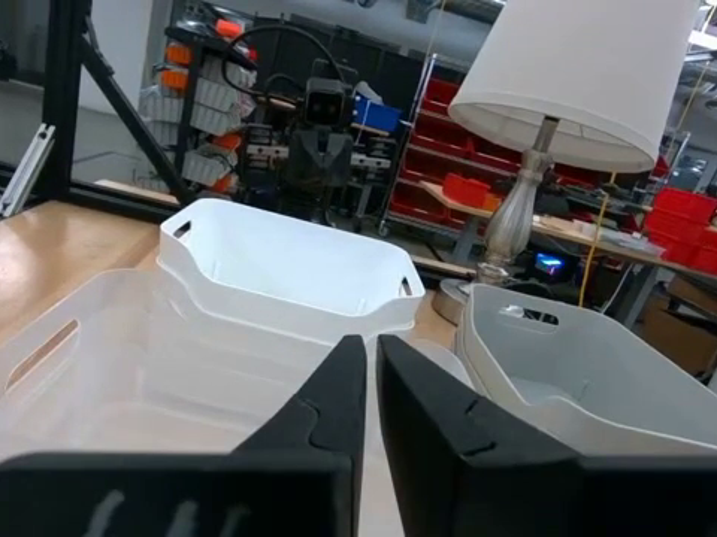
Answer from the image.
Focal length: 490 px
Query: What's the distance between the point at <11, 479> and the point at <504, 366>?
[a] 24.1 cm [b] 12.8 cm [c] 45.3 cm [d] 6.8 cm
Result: [c]
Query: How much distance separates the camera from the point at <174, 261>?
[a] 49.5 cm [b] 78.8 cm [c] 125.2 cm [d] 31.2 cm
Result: [d]
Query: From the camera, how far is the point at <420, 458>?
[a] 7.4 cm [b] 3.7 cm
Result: [a]
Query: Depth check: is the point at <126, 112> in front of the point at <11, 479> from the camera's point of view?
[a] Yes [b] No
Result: [b]
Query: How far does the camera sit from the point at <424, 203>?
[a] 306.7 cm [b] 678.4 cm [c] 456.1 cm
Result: [c]
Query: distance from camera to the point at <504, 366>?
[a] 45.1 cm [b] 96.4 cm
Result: [a]
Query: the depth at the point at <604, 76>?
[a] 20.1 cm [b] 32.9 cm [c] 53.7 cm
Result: [c]
